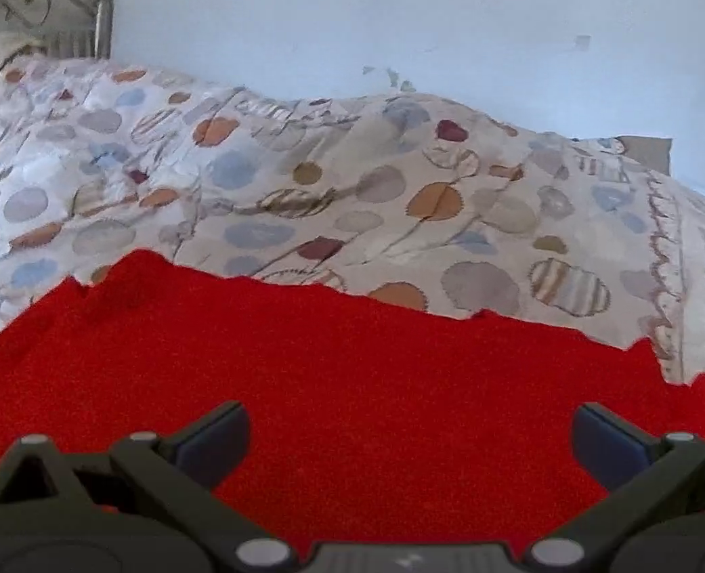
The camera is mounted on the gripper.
Question: For the log: distance between point (321, 59) and point (284, 517)? (Unit: centimeters) No need to be exact. Number only.
Answer: 146

Question: For the log: distance between point (590, 443) and point (198, 181)? (Unit: centimeters) No need to be exact. Number only.
Answer: 54

Question: For the log: distance between point (317, 387) and point (402, 48)? (Unit: centimeters) No need to be exact. Number only.
Answer: 132

Question: From this vantage point, how far off is point (510, 279)? (Unit: centimeters) No need to be exact. Number only.
Answer: 42

Question: Need depth of point (284, 517) from the camera. (Unit: centimeters) No need to be exact. Number only.
Answer: 20

